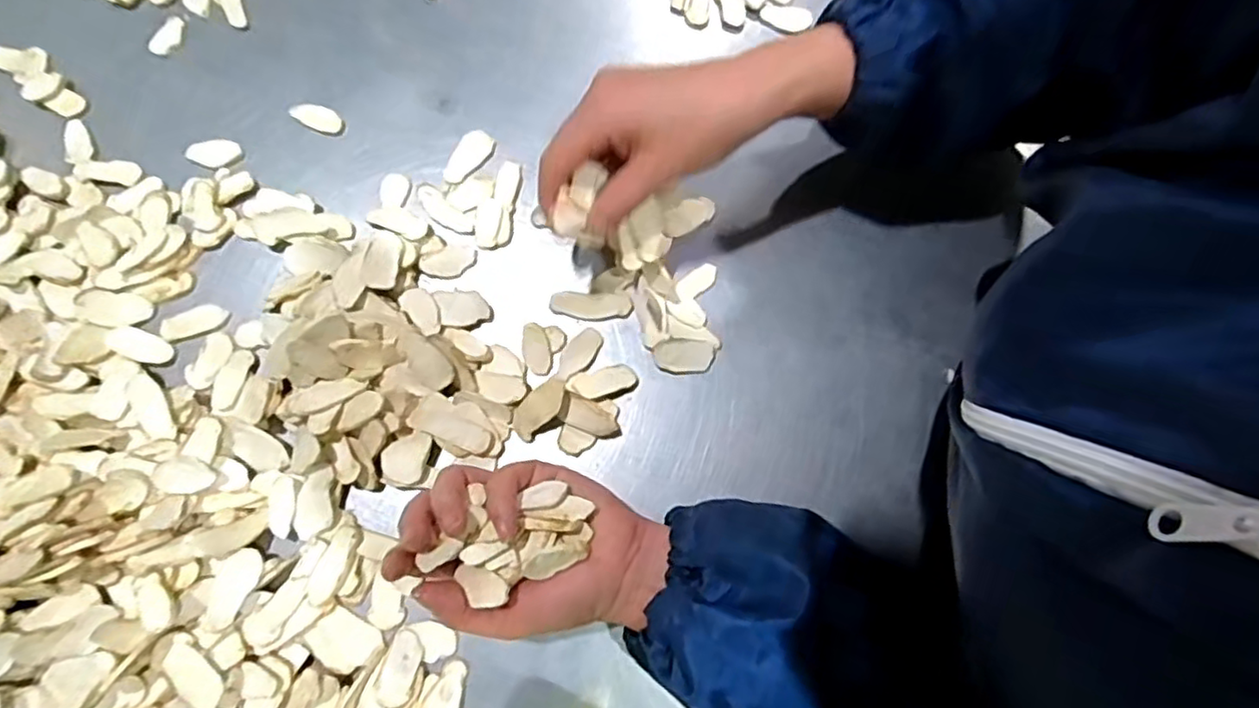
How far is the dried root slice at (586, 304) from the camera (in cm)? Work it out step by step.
Opposite edges: (549, 306), (633, 307)
Actual size ≈ 5.2 cm
Size in pixels = √((633 - 549)² + (307 - 306)²) = 84 px
Focal length ≈ 660 px
Distance from the camera = focal length · actual size / size in pixels = 660 · 5.2 / 84 = 40.9 cm
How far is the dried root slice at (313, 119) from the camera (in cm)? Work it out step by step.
Opposite edges: (290, 108), (344, 129)
Actual size ≈ 3.8 cm
Size in pixels = √((344 - 290)² + (129 - 108)²) = 58 px
Distance from the camera = focal length · actual size / size in pixels = 660 · 3.8 / 58 = 43.2 cm
